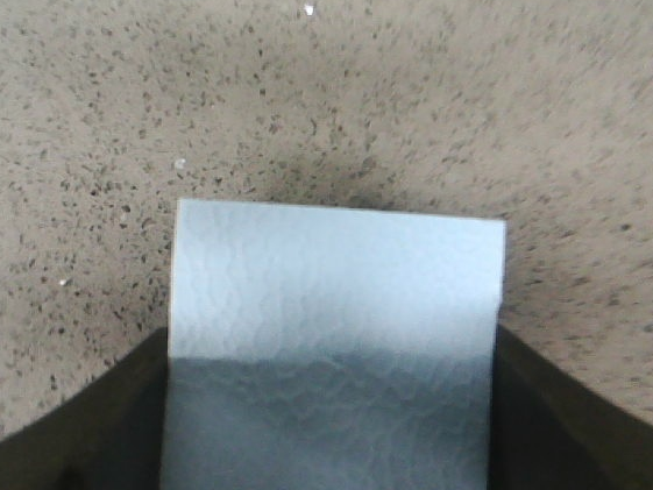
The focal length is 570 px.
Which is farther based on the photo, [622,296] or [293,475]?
[622,296]

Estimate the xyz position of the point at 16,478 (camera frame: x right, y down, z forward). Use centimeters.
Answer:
(-3.4, 2.6, 6.5)

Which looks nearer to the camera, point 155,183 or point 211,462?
point 211,462

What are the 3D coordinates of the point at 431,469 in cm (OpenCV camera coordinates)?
(1.8, 3.9, 10.0)

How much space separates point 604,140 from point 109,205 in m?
0.175

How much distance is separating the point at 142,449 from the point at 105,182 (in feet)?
0.412

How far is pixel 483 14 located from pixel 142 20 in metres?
0.121

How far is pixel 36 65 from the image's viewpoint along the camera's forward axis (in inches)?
7.67

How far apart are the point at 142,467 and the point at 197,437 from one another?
0.011 meters

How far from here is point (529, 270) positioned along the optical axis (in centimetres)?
20.0

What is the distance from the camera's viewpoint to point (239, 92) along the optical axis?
0.198 metres

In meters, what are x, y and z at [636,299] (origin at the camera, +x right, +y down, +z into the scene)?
(0.108, 0.019, 0.201)

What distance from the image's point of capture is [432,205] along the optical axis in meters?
0.200

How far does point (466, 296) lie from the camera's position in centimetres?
10.1

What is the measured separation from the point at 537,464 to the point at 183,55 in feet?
0.558

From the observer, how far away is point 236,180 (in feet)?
0.643

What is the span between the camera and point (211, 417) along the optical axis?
0.099 metres

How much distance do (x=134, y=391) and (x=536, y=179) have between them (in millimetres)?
162

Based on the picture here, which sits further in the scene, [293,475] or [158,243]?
[158,243]

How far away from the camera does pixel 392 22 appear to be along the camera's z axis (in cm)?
20.4

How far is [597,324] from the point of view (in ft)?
0.656
